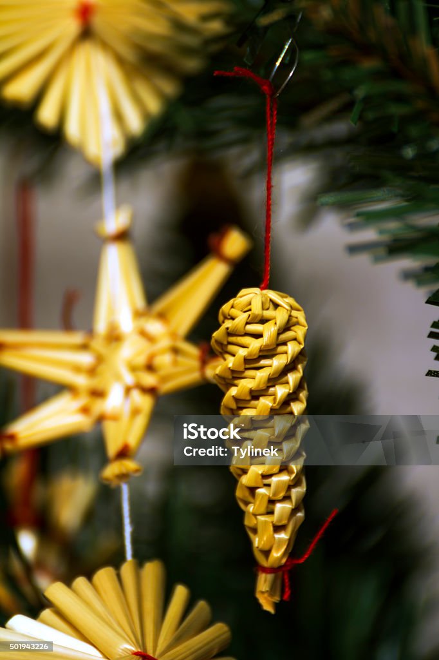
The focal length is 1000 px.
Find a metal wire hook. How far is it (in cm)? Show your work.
Pixel: (282, 56)
Edge pixels: (276, 98), (300, 11)
Span in the image = √((300 - 276)² + (98 - 11)²) = 90 px
True span ≈ 2.2 cm
Distance from the camera = focal length × true span / span in the image = 1000 × 2.2 / 90 = 24.4 cm
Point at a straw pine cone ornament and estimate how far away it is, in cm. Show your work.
Pixel: (264, 394)
Edge pixels: (256, 289), (272, 610)
Span in the image = √((272 - 256)² + (610 - 289)²) = 321 px
True span ≈ 7.3 cm
Distance from the camera = focal length × true span / span in the image = 1000 × 7.3 / 321 = 22.7 cm
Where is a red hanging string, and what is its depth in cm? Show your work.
Pixel: (271, 149)
Edge pixels: (255, 75), (267, 286)
Span in the image = √((267 - 255)² + (286 - 75)²) = 211 px
True span ≈ 5.0 cm
Distance from the camera = focal length × true span / span in the image = 1000 × 5.0 / 211 = 23.7 cm
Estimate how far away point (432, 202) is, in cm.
23.7
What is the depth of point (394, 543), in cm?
35.0
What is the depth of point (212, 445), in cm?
23.7
